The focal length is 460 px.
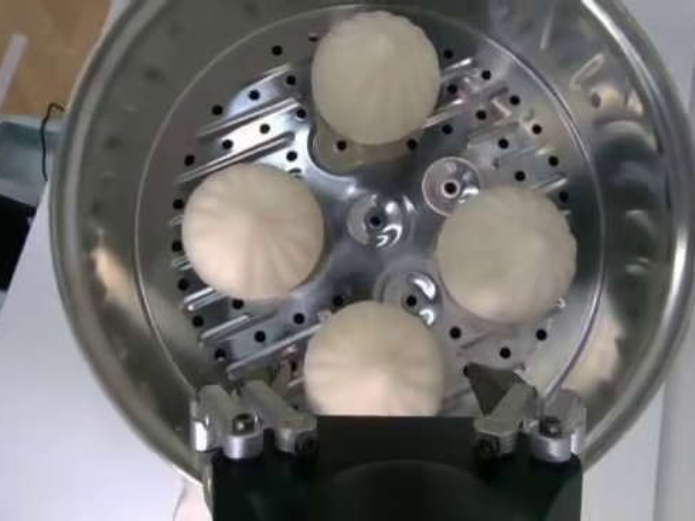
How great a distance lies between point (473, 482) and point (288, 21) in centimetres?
28.1

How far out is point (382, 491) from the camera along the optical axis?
12.5cm

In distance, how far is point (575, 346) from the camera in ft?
0.87

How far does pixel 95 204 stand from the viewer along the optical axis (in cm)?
23.2

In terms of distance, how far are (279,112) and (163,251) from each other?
110 millimetres

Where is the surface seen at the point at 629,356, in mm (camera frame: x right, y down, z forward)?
(133, 45, 213)

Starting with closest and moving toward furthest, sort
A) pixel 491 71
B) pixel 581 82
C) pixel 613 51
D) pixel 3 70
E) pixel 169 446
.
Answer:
pixel 169 446
pixel 613 51
pixel 581 82
pixel 491 71
pixel 3 70

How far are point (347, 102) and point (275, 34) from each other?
0.254 feet

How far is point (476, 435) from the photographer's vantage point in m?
0.15

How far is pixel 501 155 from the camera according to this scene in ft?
0.92

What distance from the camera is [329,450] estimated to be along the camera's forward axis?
143 mm

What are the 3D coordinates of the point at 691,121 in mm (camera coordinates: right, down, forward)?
(342, -138, 448)

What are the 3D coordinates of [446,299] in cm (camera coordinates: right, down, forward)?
(5.9, 2.3, 27.4)

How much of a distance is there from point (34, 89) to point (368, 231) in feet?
4.52

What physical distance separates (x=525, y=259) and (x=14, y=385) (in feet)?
1.40

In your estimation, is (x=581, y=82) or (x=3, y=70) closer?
(x=581, y=82)

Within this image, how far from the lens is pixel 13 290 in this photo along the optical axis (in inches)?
16.37

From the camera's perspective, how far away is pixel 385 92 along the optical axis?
0.840ft

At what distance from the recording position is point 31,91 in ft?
4.14

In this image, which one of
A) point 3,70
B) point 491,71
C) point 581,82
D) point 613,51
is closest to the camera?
point 613,51

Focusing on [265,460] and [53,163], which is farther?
[53,163]

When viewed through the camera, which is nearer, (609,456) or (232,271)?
(232,271)

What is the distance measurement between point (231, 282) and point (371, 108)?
0.12m
